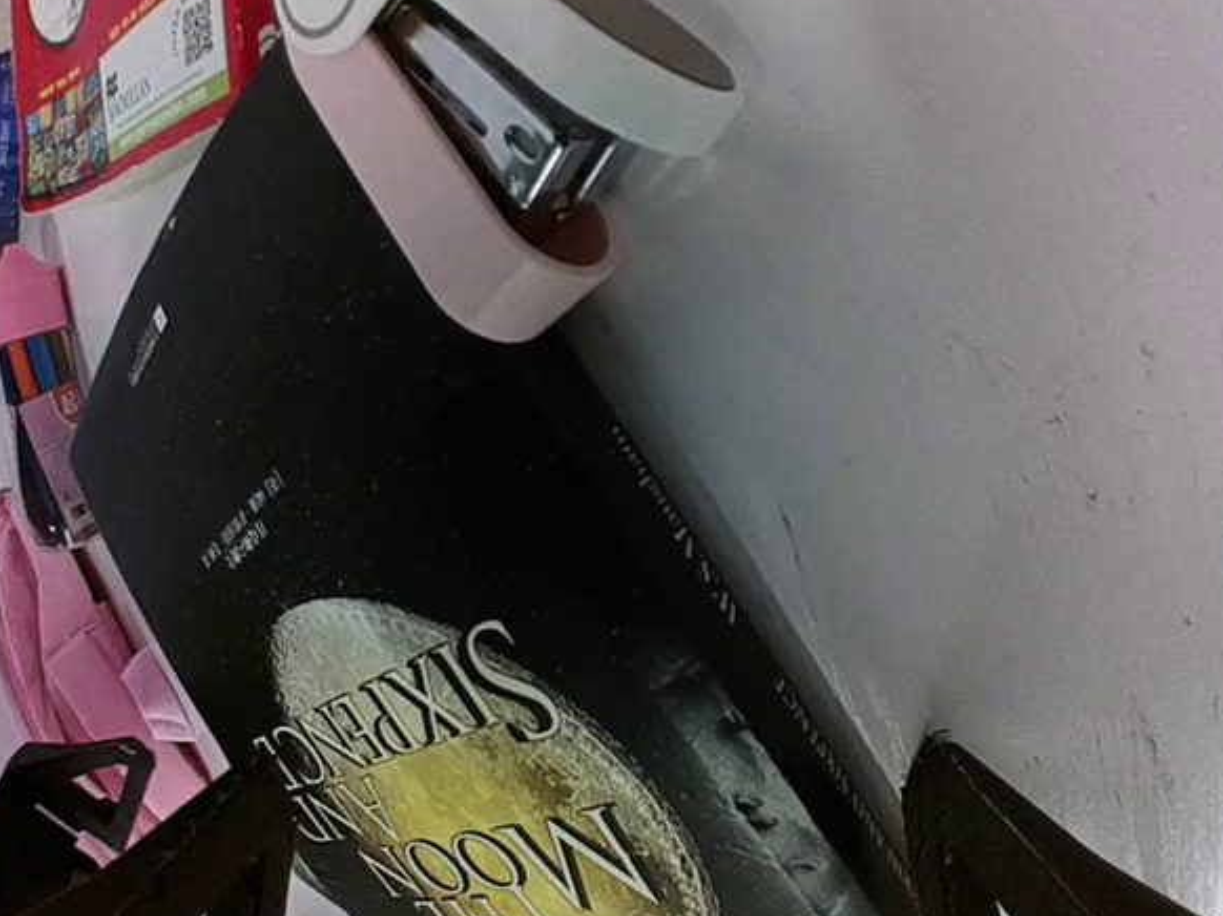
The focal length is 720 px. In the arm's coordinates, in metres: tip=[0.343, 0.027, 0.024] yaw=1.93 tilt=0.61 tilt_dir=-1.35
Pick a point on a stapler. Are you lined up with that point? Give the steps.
Stapler: pixel (488, 122)
Going straight down, the gripper lands at: (642, 754)
Error right in the image: about -0.019 m
Error up in the image: about 0.088 m
Image right, in the arm's axes = (cos(yaw), sin(yaw)) = (cos(1.93), sin(1.93)) = (-0.352, 0.936)
Image up, in the arm's axes = (-sin(yaw), cos(yaw)) = (-0.936, -0.352)
Move = error right * image right + error up * image up = -0.019 * (-0.352, 0.936) + 0.088 * (-0.936, -0.352) = (-0.076, -0.049) m
Target = tip + move = (0.343, 0.027) + (-0.076, -0.049) = (0.267, -0.022) m
Distance to move = sqrt((-0.076)^2 + (-0.049)^2) = 0.090 m
Lined up (within 0.02 m)? 0.090 >= 0.02, so no
